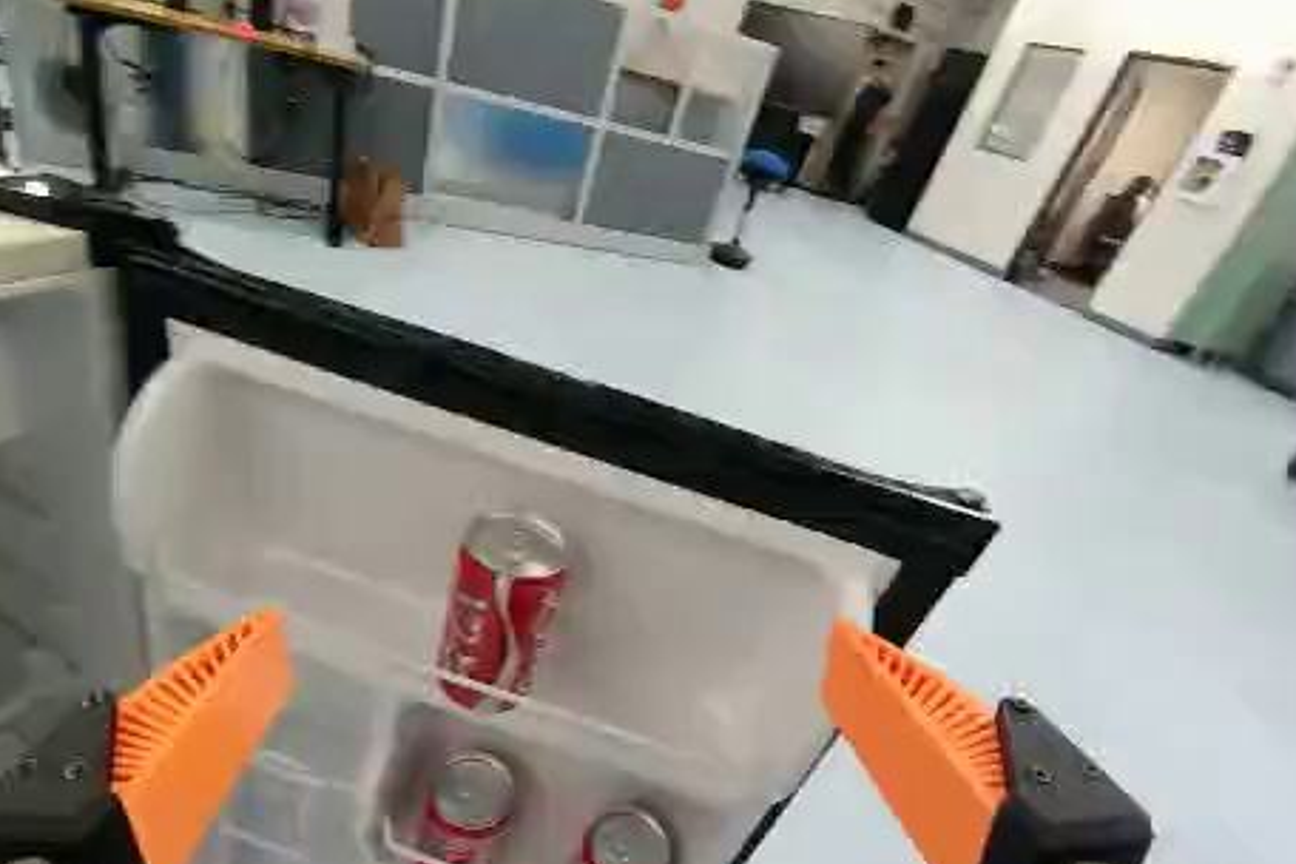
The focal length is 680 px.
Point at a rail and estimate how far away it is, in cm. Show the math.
Pixel: (609, 746)
Edge pixels: (161, 572), (753, 791)
Size in pixels = sqrt((753 - 161)^2 + (791 - 572)^2) = 631 px
True size: about 34.1 cm
Depth = focal length * true size / size in pixels = 680 * 34.1 / 631 = 36.7 cm
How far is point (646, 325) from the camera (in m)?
3.019
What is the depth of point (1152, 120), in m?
5.780
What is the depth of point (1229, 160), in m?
5.123
